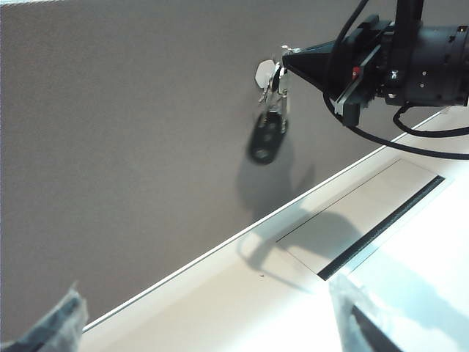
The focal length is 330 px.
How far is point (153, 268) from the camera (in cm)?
40.6
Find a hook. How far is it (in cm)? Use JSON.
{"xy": [264, 73], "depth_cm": 37.6}
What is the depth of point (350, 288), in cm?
43.9
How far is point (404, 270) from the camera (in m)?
0.461
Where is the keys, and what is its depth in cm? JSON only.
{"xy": [270, 125], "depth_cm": 42.5}
